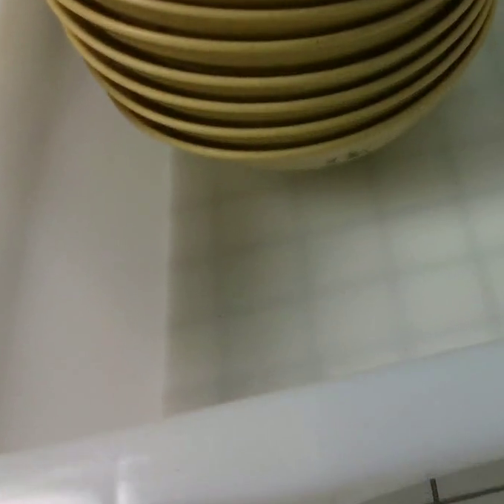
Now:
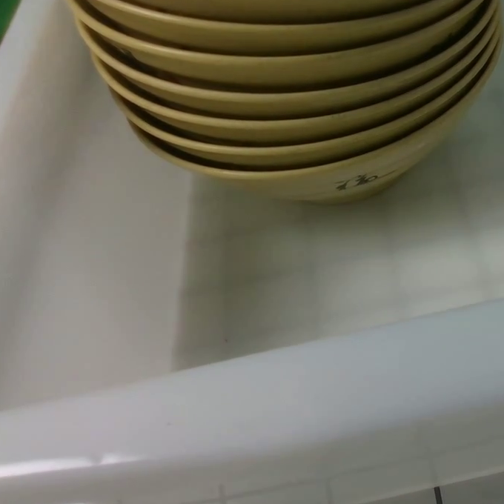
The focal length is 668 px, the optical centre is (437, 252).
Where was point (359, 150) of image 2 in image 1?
[348, 129]
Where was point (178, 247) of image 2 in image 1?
[164, 216]
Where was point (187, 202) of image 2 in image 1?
[170, 166]
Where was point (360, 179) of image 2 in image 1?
[350, 155]
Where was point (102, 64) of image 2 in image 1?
[74, 36]
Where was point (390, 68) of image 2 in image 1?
[381, 48]
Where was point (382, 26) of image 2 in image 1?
[372, 8]
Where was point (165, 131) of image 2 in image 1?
[145, 108]
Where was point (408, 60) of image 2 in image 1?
[399, 39]
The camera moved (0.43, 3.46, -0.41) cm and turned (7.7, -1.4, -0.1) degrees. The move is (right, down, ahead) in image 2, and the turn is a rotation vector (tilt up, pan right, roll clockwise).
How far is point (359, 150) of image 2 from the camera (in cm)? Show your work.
Same point in image 1: (348, 129)
Lens distortion: small
With the camera's turn undone = (348, 129) rotated by (-7.7, 1.4, 0.1) degrees = (366, 220)
Disparity in y = 220 - 150 = 70 px
Pixels from centre = 220 - 252 = -32 px
Depth = (focal length · move down - pixels from centre · move ahead) / disparity = (668 · 3.46 - (-32) · (-0.41)) / 70 = (2311.28 - 13.12) / 70 = 2298.16 / 70 = 32.8 cm
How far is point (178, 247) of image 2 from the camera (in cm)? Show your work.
Same point in image 1: (164, 216)
Lens distortion: small
With the camera's turn undone = (164, 216) rotated by (-7.7, 1.4, 0.1) degrees = (182, 305)
Disparity in y = 305 - 247 = 58 px
Pixels from centre = 305 - 252 = 53 px
Depth = (focal length · move down - pixels from centre · move ahead) / disparity = (668 · 3.46 - 53 · (-0.41)) / 58 = (2311.28 - (-21.73)) / 58 = 2333.01 / 58 = 40.2 cm
